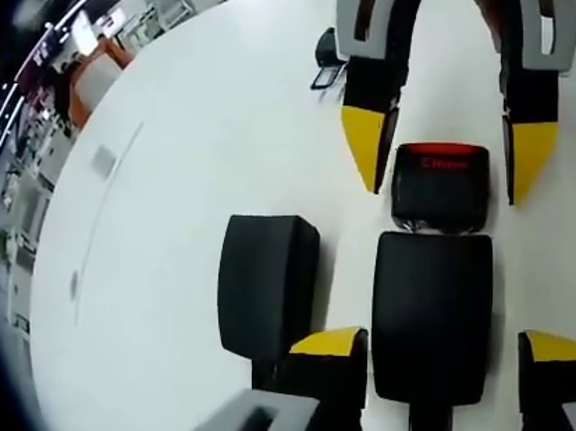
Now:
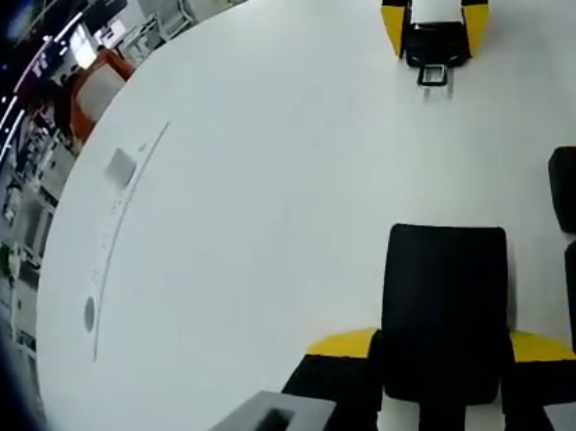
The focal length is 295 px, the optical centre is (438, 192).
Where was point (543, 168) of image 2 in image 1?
hidden
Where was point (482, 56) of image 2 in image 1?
hidden
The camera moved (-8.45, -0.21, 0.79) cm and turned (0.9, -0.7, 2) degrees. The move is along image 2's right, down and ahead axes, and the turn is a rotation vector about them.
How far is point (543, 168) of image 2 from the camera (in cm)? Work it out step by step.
Match in image 1: hidden, so can't triangulate
Depth by eye: about 17.2 cm
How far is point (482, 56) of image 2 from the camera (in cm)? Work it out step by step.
Match in image 1: hidden, so can't triangulate
Depth by eye: about 24.0 cm
